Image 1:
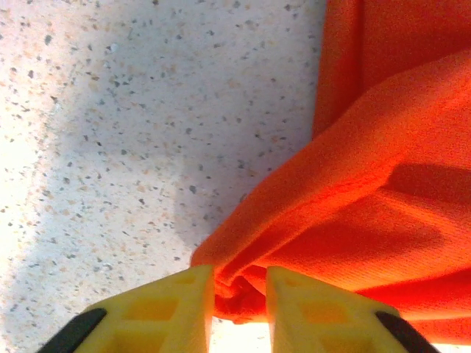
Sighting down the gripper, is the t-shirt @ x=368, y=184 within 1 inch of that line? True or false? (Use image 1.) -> false
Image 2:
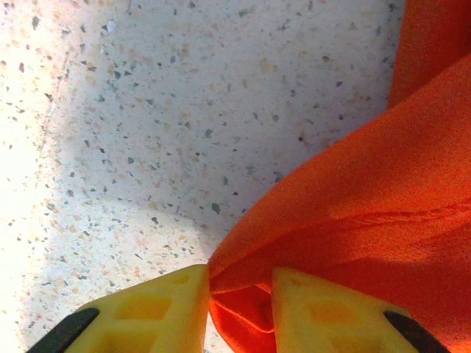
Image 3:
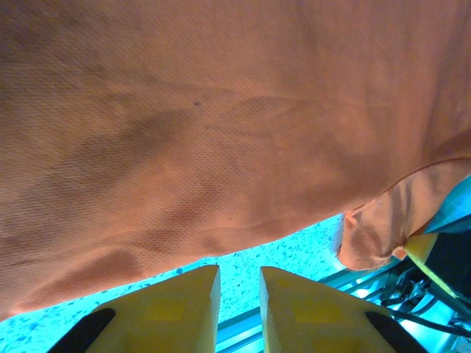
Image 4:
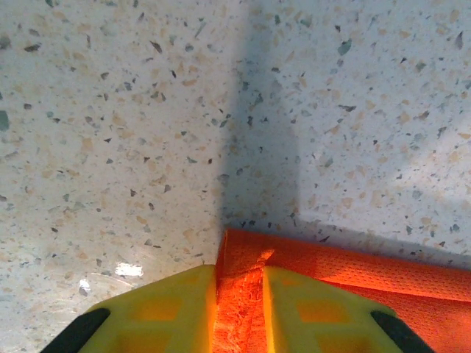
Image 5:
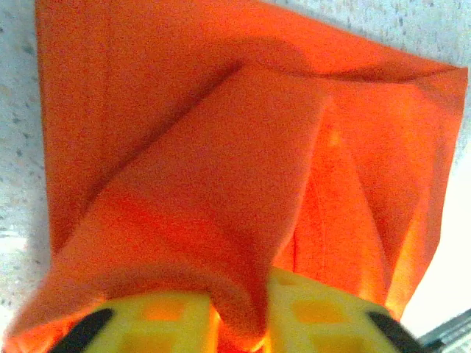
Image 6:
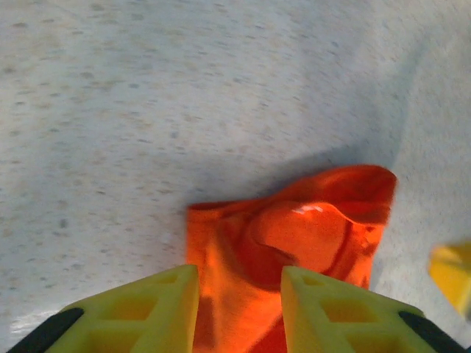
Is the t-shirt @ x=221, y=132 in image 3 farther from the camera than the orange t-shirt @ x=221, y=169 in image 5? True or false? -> true
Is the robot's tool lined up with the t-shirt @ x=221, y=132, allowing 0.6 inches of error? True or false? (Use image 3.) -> false
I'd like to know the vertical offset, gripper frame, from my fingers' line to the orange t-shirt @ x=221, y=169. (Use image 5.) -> 1.1 inches up
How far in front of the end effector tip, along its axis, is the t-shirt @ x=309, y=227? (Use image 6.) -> 5.1 inches
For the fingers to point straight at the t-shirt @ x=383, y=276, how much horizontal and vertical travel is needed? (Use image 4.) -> 1.9 inches to the right, then 0.0 inches up
